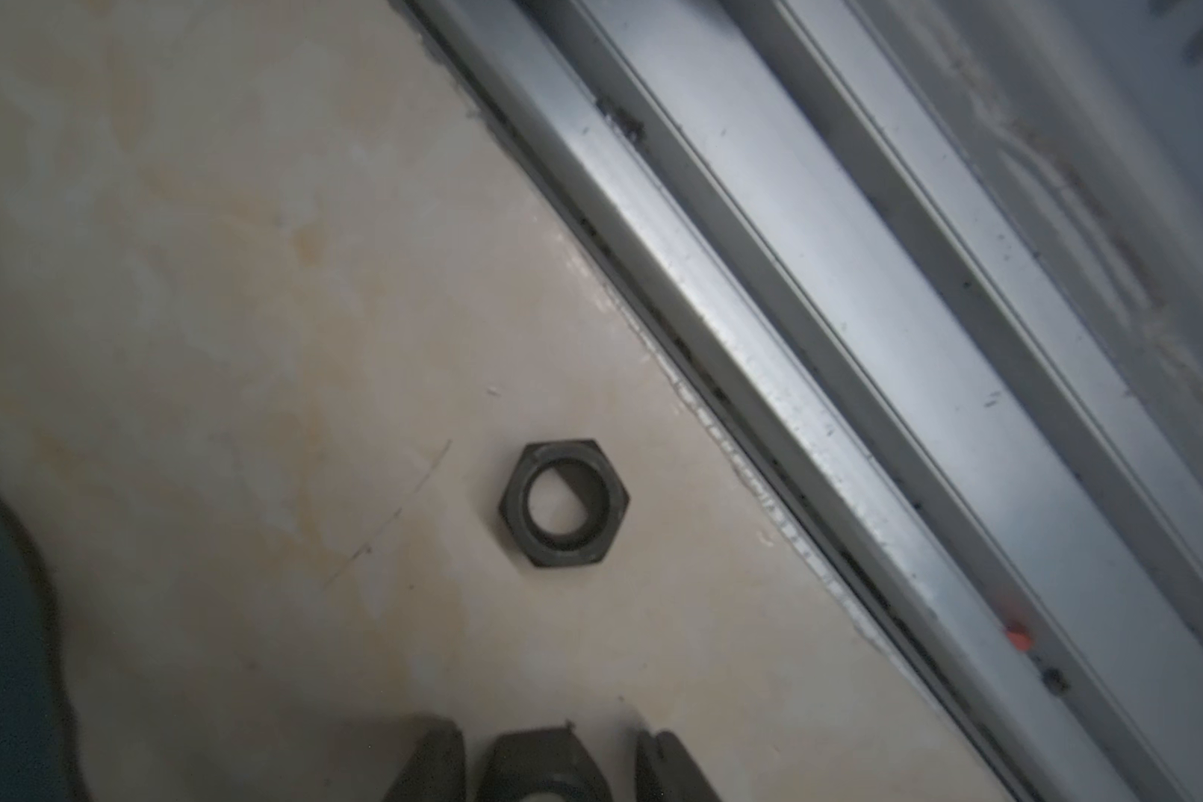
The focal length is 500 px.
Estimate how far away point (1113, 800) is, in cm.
10.0
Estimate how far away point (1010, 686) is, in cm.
9.8
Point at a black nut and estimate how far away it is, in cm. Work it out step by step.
Location: (575, 457)
Edges: (501, 506), (629, 500)
Size in pixels = sqrt((629 - 501)^2 + (506 - 500)^2) = 128 px
True size ≈ 2.1 cm
Distance = focal length * true size / size in pixels = 500 * 2.1 / 128 = 8.2 cm
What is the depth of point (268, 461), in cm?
9.1
